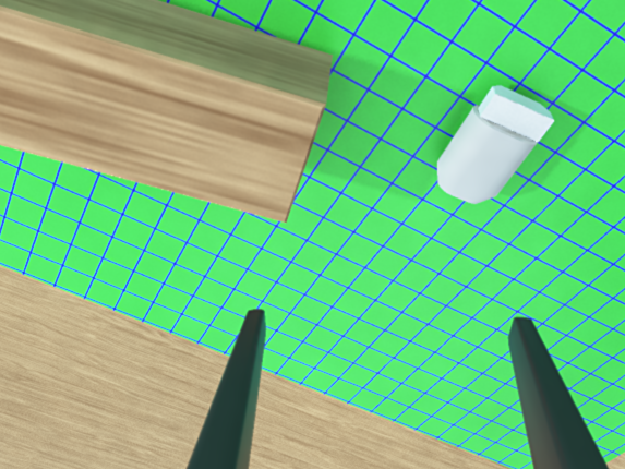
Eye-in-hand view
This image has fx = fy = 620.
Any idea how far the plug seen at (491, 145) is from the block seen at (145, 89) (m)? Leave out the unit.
0.107
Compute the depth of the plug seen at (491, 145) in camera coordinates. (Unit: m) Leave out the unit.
0.198
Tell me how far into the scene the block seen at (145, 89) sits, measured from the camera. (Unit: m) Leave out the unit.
0.172
